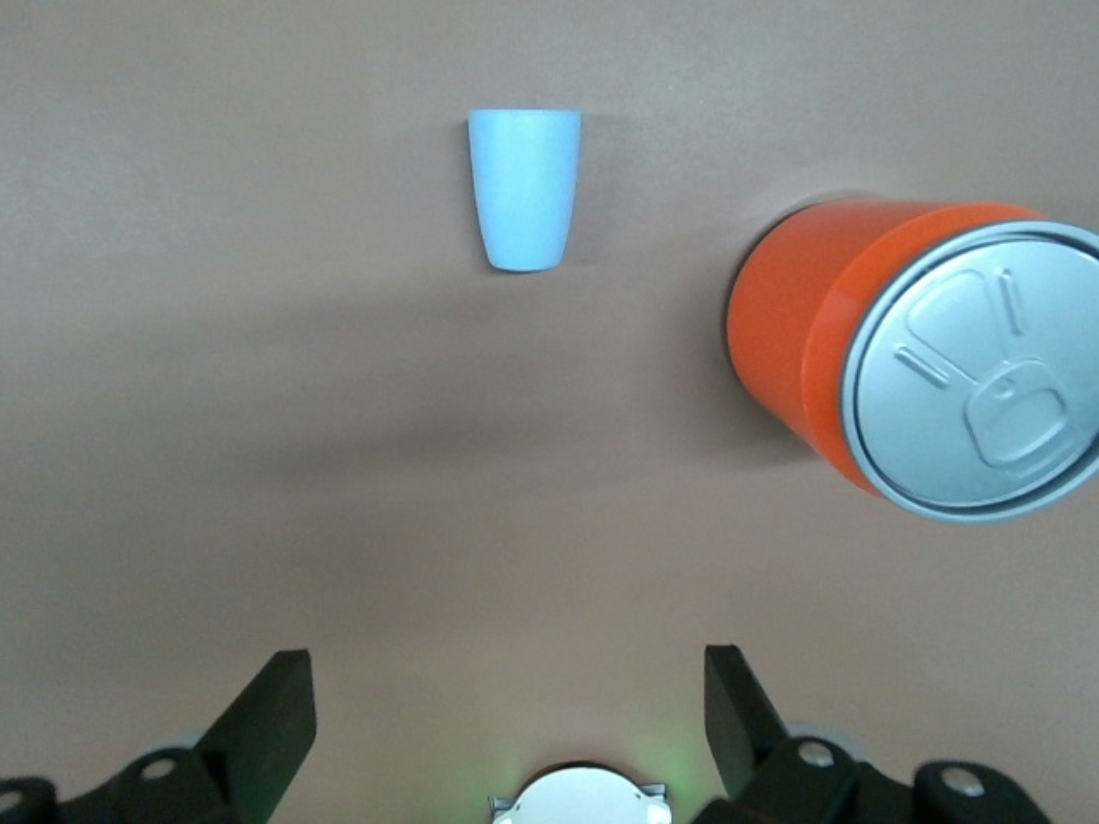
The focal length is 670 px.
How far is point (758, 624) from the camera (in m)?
0.630
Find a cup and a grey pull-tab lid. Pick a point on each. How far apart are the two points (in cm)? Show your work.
Cup: at (524, 150), depth ≈ 43.5 cm
Grey pull-tab lid: at (971, 378), depth ≈ 34.5 cm
Gap across the image ≈ 28.4 cm
Depth gap = 43.5 - 34.5 = 9.0 cm
Distance = √(gap across the image² + depth gap²) = √(28.4² + 9.0²) = 29.8 cm
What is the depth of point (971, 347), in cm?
34.0
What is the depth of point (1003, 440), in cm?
35.8
